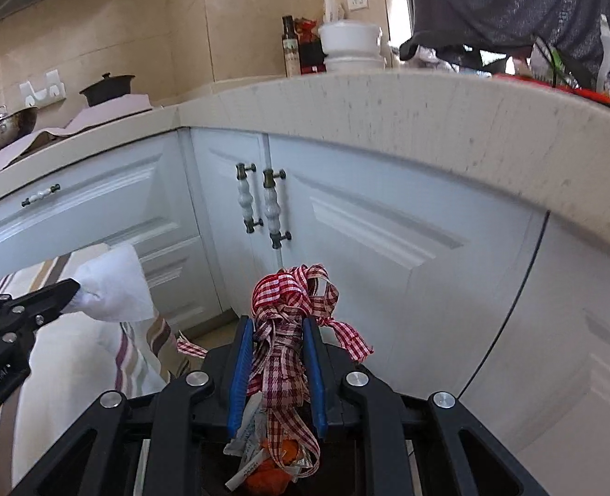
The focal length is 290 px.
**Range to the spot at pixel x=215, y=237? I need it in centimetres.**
80.4 cm.

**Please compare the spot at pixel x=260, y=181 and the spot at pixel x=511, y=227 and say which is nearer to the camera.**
The spot at pixel x=511, y=227.

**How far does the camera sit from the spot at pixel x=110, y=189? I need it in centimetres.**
59.0 cm.

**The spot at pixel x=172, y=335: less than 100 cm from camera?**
Yes.

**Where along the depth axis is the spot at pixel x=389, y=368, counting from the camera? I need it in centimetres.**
32.7 cm.

